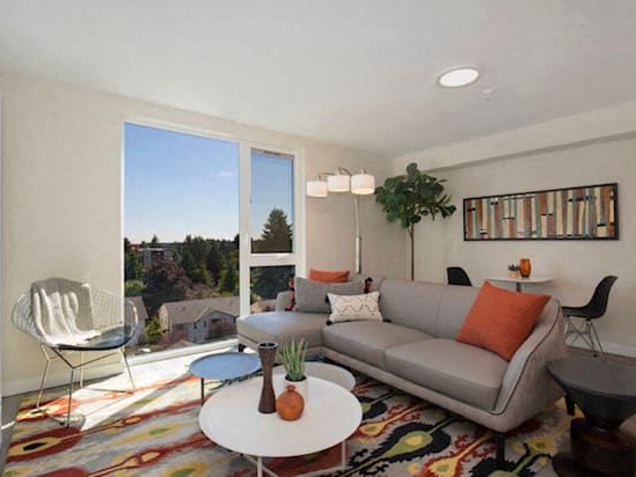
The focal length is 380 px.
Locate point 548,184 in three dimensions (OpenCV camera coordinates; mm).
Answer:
(2691, -631, 4543)

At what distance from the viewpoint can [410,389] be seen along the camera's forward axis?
8.07 ft

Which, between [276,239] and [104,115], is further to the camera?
[276,239]

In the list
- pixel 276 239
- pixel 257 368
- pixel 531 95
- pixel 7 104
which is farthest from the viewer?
pixel 276 239

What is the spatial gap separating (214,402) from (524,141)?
4291 mm

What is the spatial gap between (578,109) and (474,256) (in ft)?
6.96

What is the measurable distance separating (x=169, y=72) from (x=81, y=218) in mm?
1448

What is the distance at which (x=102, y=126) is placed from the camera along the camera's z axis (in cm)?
331

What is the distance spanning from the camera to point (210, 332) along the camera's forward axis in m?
4.12

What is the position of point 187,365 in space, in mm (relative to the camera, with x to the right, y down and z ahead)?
(-1237, 1196, 3524)

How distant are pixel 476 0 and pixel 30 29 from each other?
2754 millimetres

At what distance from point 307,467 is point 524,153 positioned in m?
4.20

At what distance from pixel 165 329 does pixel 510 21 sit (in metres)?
3.85

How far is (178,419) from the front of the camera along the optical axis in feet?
7.95

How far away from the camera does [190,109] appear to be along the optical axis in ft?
12.4

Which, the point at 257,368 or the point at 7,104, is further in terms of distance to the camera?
the point at 7,104

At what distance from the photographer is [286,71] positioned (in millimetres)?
2987

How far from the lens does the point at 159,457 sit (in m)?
1.99

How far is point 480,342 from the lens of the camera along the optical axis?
2.52m

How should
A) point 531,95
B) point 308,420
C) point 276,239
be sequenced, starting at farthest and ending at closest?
point 276,239
point 531,95
point 308,420

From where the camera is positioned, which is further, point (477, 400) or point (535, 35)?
point (535, 35)

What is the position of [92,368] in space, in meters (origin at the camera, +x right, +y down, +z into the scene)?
(-1.93, 1.11, 3.16)

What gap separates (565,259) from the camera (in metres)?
4.43
